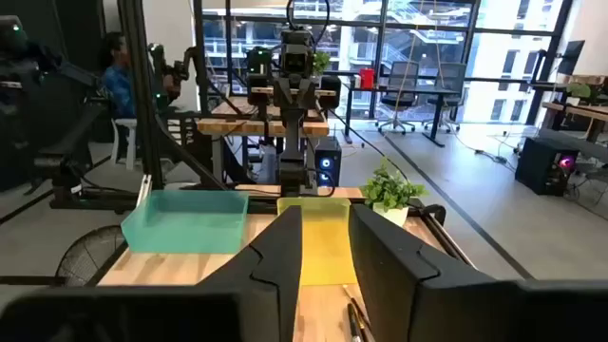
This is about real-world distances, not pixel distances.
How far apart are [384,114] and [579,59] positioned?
95.83 inches

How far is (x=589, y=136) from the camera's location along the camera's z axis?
299.3 cm

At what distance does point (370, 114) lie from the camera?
4.81m

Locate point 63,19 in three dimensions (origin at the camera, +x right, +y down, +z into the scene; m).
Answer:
(-2.346, -1.466, 3.003)

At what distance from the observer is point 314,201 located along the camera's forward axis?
0.82 metres

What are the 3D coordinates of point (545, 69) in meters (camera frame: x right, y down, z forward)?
(3.443, -1.401, 4.324)

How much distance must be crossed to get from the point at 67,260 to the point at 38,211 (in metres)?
1.74

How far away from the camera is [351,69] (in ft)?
14.63

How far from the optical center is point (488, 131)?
4.62 m

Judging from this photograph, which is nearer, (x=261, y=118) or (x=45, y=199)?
(x=261, y=118)

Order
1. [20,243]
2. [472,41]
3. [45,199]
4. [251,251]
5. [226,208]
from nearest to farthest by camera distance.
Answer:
[251,251], [226,208], [20,243], [45,199], [472,41]

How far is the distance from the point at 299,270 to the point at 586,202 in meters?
3.90

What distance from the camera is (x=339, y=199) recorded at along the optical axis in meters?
0.81

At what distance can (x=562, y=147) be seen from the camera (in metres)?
2.90

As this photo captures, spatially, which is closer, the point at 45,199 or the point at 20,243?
the point at 20,243

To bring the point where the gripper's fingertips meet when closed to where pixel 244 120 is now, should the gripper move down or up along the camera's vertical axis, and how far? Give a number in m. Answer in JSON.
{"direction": "up", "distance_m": 0.314}

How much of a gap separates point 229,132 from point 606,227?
10.108 ft

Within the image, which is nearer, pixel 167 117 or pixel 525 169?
pixel 167 117

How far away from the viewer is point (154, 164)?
31.07 inches

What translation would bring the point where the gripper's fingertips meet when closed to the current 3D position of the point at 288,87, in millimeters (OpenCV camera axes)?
(-37, -173, 481)

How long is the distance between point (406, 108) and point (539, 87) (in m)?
1.63

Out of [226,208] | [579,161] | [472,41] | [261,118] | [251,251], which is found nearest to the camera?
[251,251]

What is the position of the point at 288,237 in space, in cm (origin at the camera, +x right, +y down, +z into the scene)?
(-0.4, 1.8, 8.0)

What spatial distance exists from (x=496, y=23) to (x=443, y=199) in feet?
10.24

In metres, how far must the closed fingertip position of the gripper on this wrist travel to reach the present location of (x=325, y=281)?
0.53

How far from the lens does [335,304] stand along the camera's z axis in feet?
1.82

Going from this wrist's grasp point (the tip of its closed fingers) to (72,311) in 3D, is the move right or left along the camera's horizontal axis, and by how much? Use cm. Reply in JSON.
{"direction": "left", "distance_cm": 3.7}
